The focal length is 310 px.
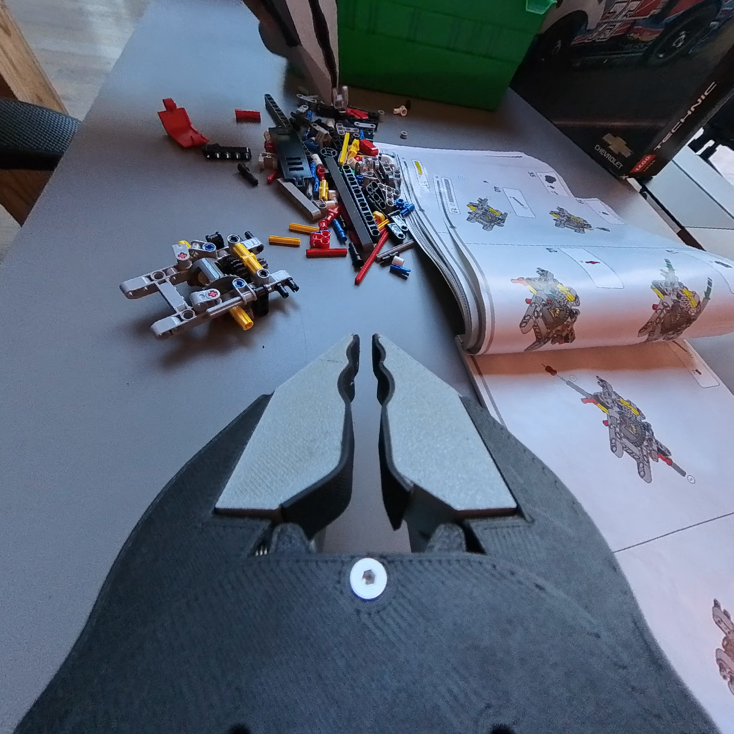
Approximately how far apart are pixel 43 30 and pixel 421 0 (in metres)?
2.895

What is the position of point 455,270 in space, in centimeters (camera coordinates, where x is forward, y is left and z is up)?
(21.3, -6.1, 6.7)

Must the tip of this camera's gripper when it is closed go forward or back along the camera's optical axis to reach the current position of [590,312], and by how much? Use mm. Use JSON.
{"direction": "forward", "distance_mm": 39}

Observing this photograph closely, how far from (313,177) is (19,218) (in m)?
1.025

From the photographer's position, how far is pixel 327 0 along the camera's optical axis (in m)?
0.264

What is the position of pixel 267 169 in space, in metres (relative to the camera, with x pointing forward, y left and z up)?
(0.281, 0.091, 0.181)

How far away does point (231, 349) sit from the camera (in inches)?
7.37

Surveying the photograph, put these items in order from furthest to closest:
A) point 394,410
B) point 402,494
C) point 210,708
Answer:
point 394,410 → point 402,494 → point 210,708

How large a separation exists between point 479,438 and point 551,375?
158 millimetres

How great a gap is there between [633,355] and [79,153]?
464mm

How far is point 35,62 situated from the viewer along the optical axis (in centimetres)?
69.2

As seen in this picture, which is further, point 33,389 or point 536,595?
point 33,389

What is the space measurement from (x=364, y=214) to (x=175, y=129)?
0.644 ft

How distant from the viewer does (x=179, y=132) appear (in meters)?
0.280

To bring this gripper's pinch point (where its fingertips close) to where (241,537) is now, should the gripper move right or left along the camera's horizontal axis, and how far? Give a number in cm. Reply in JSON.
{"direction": "left", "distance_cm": 2.4}

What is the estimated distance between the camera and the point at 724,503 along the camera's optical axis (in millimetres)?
179

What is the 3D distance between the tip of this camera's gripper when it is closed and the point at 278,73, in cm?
42.7

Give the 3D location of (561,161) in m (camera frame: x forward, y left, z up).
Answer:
(0.376, -0.238, 0.251)

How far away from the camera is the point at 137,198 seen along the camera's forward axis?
9.37 inches

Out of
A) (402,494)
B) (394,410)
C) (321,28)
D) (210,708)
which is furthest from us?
(321,28)

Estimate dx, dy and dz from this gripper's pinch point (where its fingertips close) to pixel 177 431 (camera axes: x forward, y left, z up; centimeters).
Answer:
(0.7, 9.8, -4.8)

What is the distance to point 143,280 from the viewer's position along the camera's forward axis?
6.91 inches

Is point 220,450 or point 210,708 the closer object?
point 210,708

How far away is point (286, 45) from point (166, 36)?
23.7cm

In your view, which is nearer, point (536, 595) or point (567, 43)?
point (536, 595)

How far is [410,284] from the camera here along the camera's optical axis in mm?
238

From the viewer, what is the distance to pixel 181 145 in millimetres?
273
